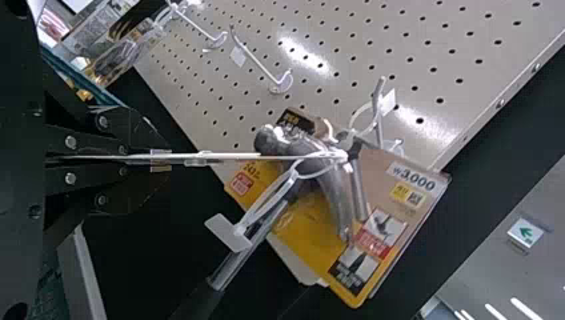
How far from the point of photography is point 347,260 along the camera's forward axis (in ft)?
0.547

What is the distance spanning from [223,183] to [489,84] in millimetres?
296

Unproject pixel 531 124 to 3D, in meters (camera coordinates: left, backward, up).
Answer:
(-0.232, -0.272, 0.032)

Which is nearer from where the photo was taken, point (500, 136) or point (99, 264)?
point (500, 136)

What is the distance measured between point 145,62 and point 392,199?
53.6cm

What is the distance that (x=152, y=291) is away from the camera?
30.9cm

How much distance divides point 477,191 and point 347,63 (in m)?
0.197

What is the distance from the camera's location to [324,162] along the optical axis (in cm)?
17.2

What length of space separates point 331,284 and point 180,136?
328mm

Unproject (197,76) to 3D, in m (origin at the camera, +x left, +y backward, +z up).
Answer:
(0.140, -0.453, 0.129)

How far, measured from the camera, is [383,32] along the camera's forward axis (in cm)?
35.2

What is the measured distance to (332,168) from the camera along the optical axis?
0.170m

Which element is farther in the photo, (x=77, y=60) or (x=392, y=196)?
(x=77, y=60)

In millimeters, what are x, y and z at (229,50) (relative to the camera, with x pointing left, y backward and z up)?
(90, -455, 171)

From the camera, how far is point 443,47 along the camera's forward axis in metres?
0.310

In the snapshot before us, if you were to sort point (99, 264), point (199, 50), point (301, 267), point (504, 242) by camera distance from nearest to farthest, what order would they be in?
point (301, 267)
point (99, 264)
point (199, 50)
point (504, 242)

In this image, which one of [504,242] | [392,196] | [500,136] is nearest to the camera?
[392,196]

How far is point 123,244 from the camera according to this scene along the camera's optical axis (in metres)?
0.356

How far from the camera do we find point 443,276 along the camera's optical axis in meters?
0.245

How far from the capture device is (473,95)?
0.272 m

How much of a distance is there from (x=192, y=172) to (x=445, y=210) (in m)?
0.291

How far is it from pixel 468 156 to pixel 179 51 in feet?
1.555
